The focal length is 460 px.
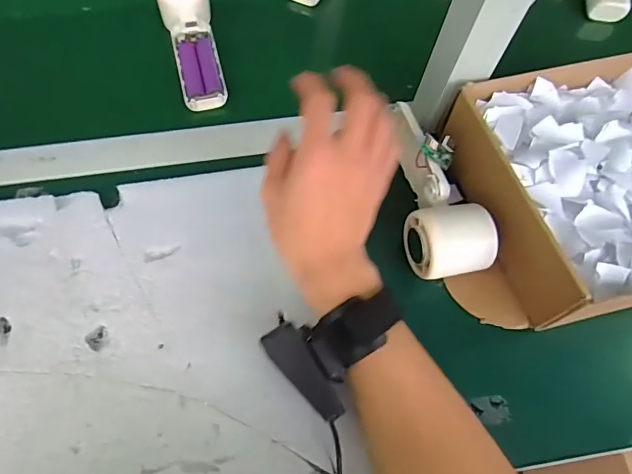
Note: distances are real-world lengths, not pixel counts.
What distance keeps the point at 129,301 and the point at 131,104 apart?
312mm

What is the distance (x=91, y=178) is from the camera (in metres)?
0.411

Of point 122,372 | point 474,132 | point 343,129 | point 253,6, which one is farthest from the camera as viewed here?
point 253,6

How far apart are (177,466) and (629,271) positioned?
34.7 cm

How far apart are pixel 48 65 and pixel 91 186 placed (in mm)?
216

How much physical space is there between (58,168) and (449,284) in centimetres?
37.3

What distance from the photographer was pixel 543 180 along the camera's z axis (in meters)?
0.380

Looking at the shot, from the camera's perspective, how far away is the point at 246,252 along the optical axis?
0.388 m

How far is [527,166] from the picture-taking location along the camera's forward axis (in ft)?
1.260

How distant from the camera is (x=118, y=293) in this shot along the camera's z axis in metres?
0.362

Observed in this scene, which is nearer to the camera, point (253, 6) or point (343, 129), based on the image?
point (343, 129)

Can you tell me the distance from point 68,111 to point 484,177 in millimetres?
473

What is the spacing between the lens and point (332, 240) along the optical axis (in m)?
0.296

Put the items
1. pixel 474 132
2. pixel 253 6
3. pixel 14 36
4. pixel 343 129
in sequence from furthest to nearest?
pixel 253 6 → pixel 14 36 → pixel 474 132 → pixel 343 129

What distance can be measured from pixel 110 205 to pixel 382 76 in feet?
1.447

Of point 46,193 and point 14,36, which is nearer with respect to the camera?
point 46,193

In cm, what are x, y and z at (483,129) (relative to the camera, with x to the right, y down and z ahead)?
(13.6, -8.9, 38.8)

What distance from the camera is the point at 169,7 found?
1.559 feet

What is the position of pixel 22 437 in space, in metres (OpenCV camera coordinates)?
(-0.207, 0.141, 0.308)

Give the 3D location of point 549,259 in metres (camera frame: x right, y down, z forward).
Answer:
(0.167, 0.016, 0.346)

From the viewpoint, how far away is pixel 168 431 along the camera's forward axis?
1.041 ft

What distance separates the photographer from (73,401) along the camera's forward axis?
322 millimetres
